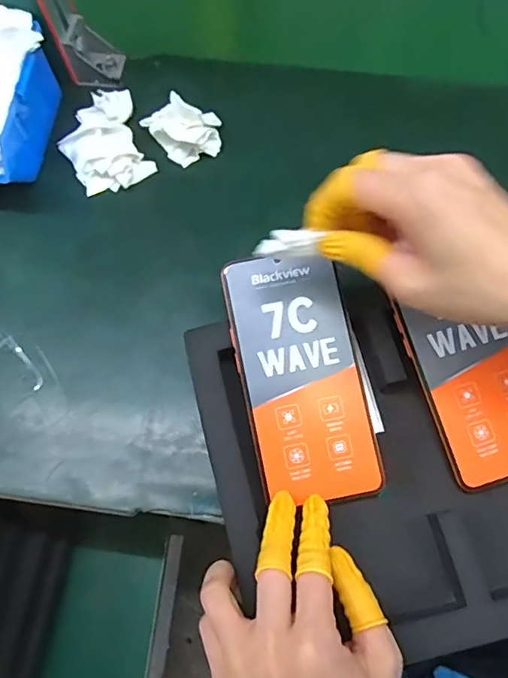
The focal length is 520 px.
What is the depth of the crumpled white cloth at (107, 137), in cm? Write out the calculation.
Edges: (91, 92), (127, 189)
Physical span parallel to the image plane ≈ 8.5 cm
Span in the image = √((127 - 91)² + (189 - 92)²) = 103 px
Depth = focal length · physical span / span in the image = 520 · 8.5 / 103 = 42.9 cm
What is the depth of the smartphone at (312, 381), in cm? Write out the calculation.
Edges: (271, 259), (330, 501)
Physical span parallel to the image plane ≈ 16.0 cm
Span in the image = √((330 - 271)² + (501 - 259)²) = 249 px
Depth = focal length · physical span / span in the image = 520 · 16.0 / 249 = 33.4 cm
